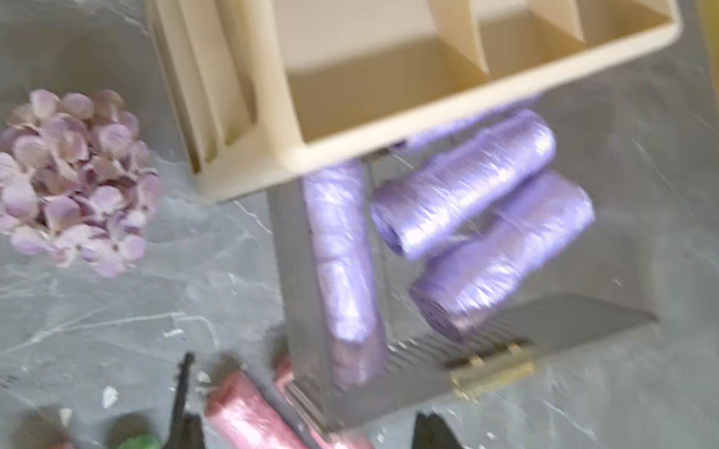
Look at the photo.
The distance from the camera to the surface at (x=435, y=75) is 22.5 cm.
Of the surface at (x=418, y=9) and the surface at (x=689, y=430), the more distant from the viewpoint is the surface at (x=689, y=430).
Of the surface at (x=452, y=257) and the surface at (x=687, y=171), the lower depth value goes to the surface at (x=452, y=257).
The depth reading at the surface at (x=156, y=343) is 40.2 cm.
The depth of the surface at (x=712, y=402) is 62.2 cm.
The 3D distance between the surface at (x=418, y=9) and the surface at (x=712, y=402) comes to 57.0 cm.
